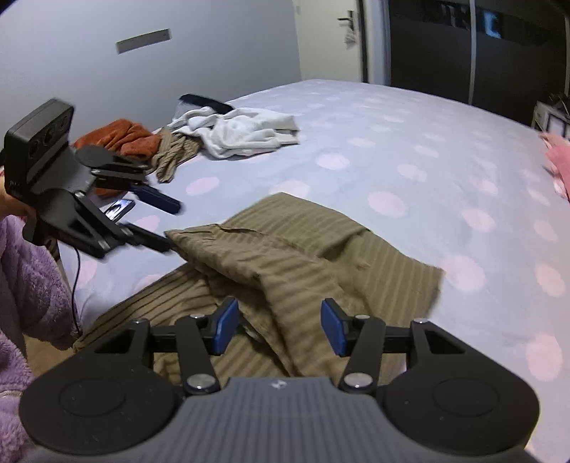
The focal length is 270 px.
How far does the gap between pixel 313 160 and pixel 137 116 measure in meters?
1.664

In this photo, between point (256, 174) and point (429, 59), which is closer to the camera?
point (256, 174)

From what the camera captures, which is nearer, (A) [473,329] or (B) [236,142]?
(A) [473,329]

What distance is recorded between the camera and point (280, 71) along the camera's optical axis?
95.52 inches

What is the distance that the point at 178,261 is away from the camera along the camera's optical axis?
367 mm

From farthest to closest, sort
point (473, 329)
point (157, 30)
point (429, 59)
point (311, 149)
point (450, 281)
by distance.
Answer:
point (429, 59)
point (157, 30)
point (311, 149)
point (450, 281)
point (473, 329)

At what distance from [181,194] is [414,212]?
441 millimetres

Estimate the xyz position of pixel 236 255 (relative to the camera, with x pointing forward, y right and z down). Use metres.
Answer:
(0.268, -0.049, 0.025)

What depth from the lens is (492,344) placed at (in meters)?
0.211

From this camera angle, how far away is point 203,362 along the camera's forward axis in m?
0.063

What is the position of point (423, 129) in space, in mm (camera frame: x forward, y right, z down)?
(736, 448, -334)

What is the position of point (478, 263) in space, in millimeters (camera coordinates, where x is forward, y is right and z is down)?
(303, 274, 43)

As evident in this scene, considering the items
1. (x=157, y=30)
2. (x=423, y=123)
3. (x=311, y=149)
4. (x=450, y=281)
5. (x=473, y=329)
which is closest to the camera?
(x=473, y=329)

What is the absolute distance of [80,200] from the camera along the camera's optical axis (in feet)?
0.593

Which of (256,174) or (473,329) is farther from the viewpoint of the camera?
(256,174)

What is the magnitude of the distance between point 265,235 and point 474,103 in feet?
7.762

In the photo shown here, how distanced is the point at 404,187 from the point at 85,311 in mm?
585

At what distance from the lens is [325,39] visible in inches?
82.62

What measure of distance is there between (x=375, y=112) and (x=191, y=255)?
0.876 meters

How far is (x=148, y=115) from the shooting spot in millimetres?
1651

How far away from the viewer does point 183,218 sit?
45.1 cm

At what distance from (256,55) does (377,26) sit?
118.1 cm

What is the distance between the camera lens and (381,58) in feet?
6.463
